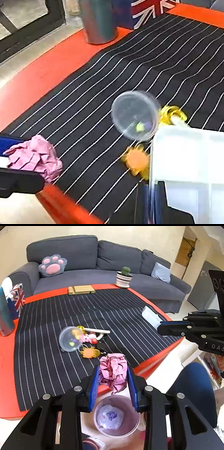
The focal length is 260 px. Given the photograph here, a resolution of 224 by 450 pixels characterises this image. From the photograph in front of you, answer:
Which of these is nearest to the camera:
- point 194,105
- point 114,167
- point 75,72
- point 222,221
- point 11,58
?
point 222,221

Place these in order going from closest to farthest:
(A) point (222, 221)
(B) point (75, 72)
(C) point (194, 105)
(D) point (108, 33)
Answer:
(A) point (222, 221) < (C) point (194, 105) < (B) point (75, 72) < (D) point (108, 33)

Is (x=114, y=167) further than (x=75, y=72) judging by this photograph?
No

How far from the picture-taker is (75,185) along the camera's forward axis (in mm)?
281

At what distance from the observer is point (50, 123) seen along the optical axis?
36.1cm

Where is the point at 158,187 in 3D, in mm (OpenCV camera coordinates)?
(21, 34, 114)

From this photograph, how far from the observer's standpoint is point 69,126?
13.77 inches

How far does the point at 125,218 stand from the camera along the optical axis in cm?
9.5

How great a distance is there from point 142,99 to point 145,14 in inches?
12.09

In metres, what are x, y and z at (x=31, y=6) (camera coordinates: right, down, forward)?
(-0.750, -0.947, 2.144)

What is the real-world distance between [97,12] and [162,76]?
184 millimetres

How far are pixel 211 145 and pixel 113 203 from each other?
15.4 cm

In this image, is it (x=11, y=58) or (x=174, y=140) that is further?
(x=11, y=58)

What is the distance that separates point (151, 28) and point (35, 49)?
120.1 centimetres

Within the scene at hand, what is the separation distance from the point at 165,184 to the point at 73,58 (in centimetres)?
39.4

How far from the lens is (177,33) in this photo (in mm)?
481

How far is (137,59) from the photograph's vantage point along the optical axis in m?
0.430

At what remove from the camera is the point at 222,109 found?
1.040ft

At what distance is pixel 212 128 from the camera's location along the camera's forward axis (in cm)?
30.2

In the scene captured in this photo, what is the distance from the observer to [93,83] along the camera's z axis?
40.8 cm

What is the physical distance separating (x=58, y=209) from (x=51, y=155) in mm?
131

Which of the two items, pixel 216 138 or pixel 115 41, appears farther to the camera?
pixel 115 41

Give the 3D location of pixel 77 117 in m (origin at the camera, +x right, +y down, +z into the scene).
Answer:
(-0.049, 0.007, 0.361)
